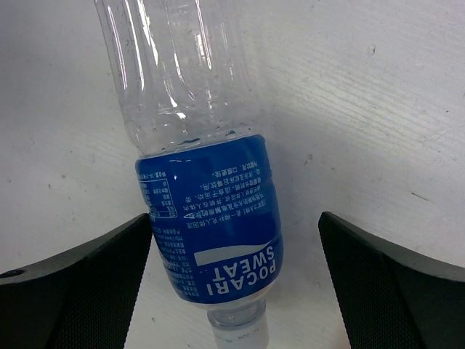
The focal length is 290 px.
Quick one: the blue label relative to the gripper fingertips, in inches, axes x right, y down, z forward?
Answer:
-0.4, -0.4, -1.3
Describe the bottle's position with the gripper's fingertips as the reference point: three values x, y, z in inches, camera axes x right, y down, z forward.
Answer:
-1.1, -2.5, 1.0
